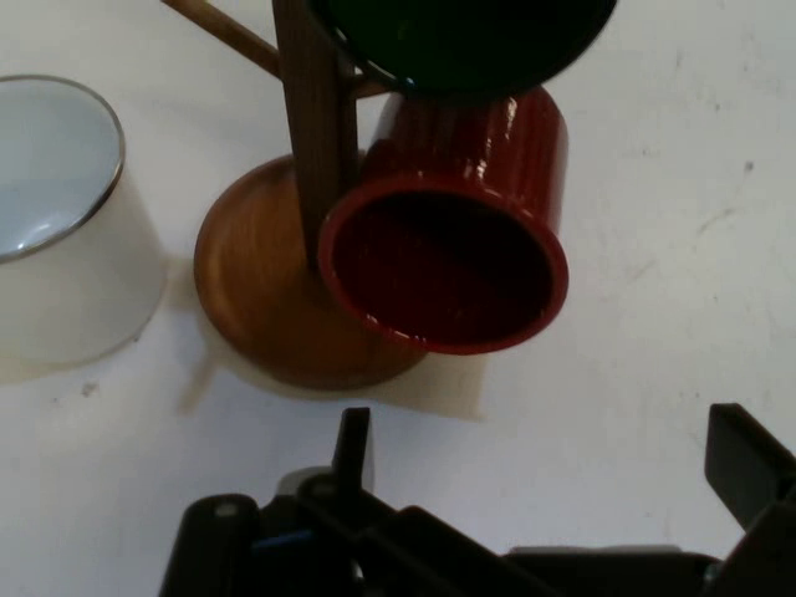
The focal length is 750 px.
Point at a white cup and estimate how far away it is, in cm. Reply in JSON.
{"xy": [62, 225], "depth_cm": 31.8}
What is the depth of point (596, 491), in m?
0.353
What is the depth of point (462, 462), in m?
0.360
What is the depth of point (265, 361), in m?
0.375
